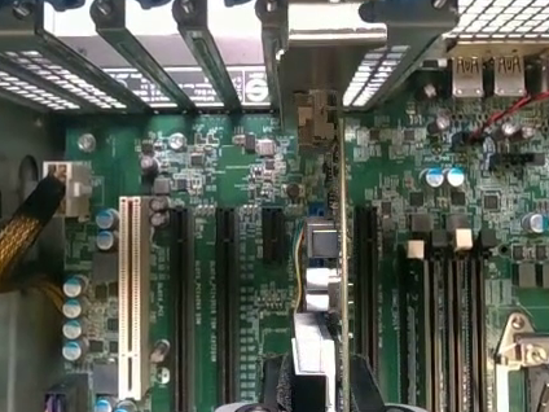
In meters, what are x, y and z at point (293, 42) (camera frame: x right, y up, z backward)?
(0.005, 0.040, -0.121)

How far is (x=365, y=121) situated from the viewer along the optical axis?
0.231m

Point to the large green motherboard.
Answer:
[249,189]

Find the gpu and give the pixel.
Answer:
[317, 253]

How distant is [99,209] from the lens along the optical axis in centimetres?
23.2

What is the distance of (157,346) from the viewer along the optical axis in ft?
0.748

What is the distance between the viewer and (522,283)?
0.222m

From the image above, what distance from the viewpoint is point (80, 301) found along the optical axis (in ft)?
0.748

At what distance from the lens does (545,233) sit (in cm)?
22.9

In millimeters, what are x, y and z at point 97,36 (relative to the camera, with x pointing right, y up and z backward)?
(-47, 45, -134)

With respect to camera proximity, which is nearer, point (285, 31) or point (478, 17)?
point (285, 31)

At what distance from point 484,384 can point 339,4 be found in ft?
0.597

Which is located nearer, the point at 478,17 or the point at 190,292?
the point at 478,17

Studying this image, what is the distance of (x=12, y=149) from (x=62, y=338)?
3.62 inches

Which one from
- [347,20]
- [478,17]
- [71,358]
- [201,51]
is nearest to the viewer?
[347,20]

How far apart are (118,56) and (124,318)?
118 millimetres

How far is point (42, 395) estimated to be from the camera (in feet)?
0.733

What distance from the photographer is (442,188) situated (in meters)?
0.230

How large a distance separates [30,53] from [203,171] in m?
0.104
